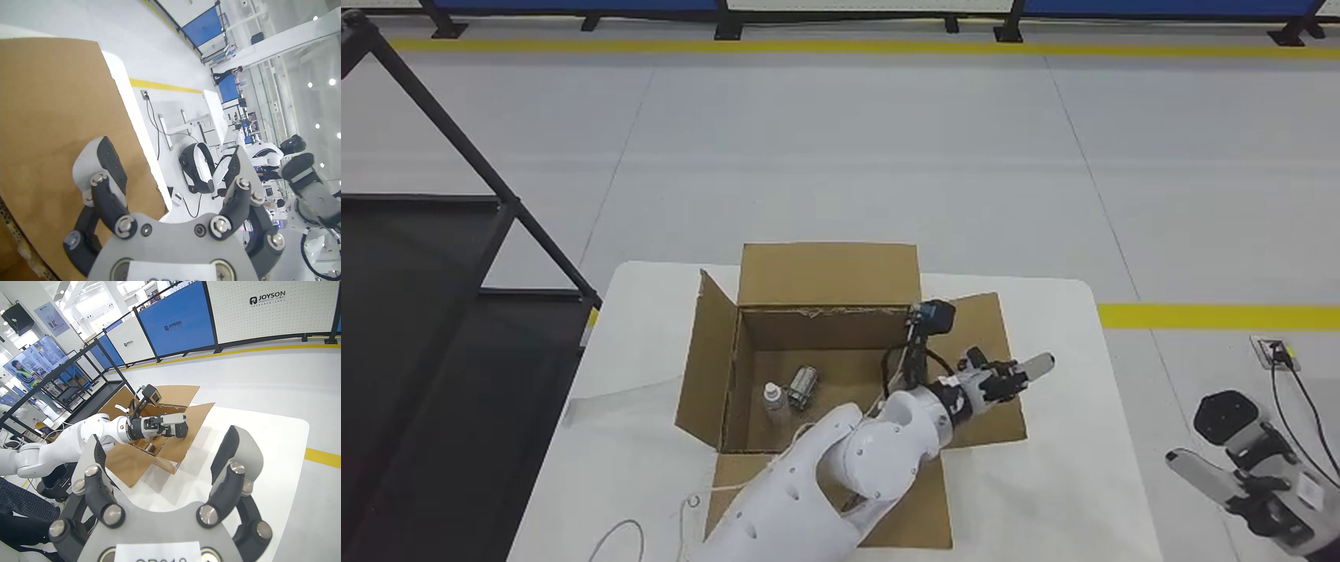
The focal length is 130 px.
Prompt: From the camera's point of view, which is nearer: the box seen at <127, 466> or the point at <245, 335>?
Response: The box seen at <127, 466>

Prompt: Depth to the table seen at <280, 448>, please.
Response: ~41.3 cm

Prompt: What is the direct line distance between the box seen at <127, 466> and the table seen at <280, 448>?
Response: ~51.4 cm

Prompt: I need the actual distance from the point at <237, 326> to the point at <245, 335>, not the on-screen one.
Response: ~17.3 cm

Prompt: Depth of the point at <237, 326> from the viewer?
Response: ~185.1 cm

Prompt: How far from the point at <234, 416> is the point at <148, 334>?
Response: ~304.9 cm

